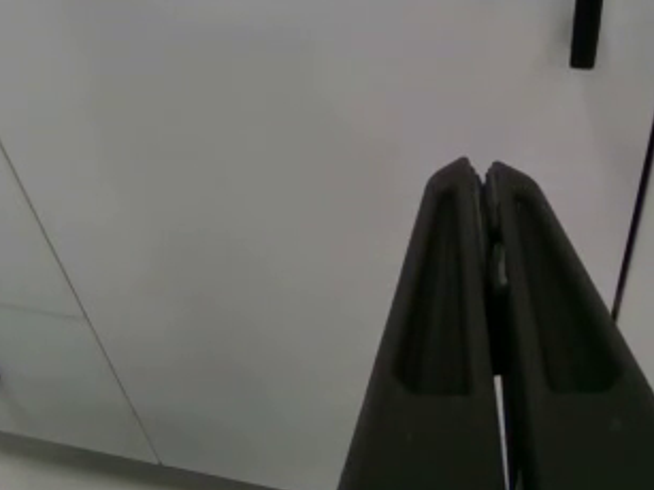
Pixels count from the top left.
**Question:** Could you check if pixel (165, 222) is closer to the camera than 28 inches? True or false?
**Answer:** true

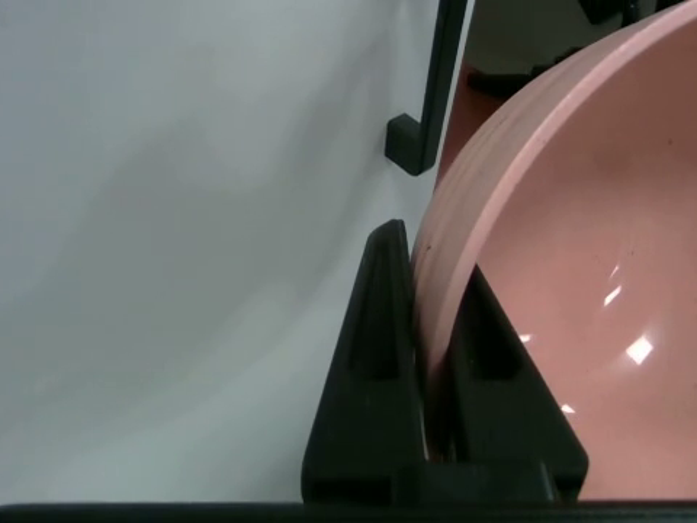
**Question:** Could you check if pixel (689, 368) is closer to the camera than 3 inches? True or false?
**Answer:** false

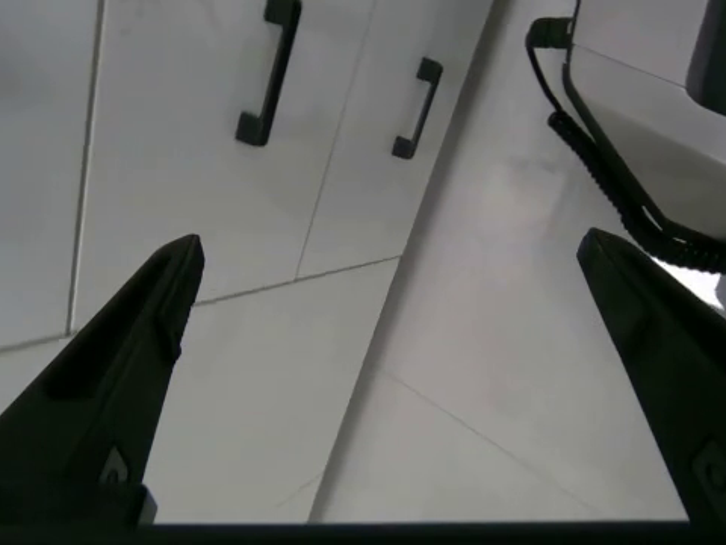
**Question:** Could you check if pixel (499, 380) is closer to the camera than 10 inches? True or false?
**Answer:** false

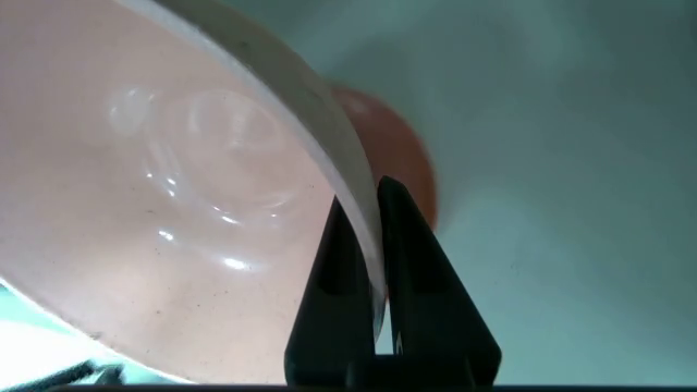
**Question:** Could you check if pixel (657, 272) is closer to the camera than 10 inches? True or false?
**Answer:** true

